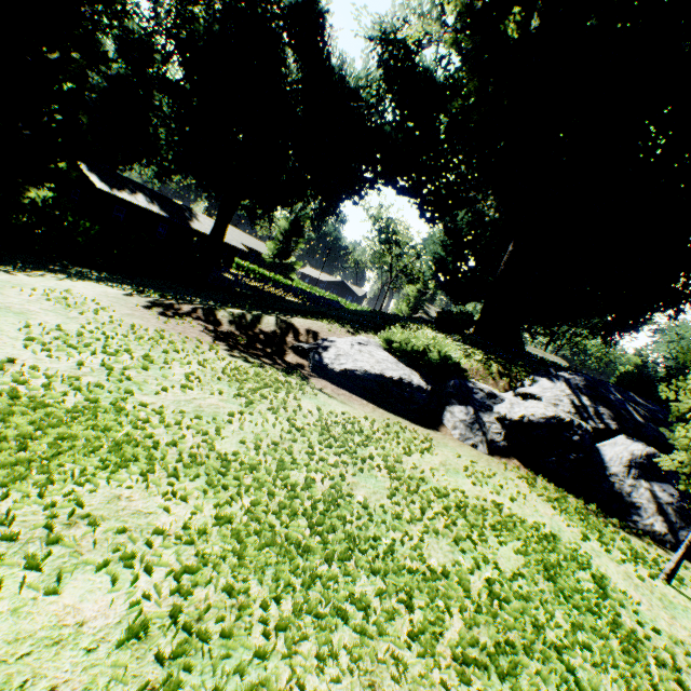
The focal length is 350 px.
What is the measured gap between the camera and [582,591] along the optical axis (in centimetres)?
456

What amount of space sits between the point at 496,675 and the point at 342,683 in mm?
1493

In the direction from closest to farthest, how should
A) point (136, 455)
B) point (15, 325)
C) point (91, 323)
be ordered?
1. point (136, 455)
2. point (15, 325)
3. point (91, 323)

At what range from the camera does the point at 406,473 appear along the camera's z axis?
5984 millimetres

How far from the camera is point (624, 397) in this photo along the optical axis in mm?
11000

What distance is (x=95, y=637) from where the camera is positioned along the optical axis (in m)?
2.02

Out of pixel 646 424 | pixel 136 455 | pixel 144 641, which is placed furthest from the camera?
pixel 646 424

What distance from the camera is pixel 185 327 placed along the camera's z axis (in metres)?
9.12

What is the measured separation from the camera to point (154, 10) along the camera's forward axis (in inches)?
1046

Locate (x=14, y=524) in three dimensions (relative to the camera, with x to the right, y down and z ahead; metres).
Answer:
(-2.36, 1.28, 2.47)

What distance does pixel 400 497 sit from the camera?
511cm

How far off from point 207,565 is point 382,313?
64.9 ft

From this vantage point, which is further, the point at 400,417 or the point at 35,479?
the point at 400,417

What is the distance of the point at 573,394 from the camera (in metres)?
10.5

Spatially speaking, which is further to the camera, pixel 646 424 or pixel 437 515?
pixel 646 424

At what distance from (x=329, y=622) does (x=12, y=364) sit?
15.9 ft

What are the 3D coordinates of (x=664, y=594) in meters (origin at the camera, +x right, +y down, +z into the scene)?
(5.10, 3.98, 5.53)

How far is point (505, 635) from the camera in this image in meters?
3.26

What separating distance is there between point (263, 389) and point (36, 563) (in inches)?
188

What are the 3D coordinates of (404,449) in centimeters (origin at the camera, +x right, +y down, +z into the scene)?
(115, 204, 678)

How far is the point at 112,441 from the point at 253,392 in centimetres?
295

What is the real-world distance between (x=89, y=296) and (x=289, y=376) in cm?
528

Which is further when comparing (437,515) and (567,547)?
(567,547)
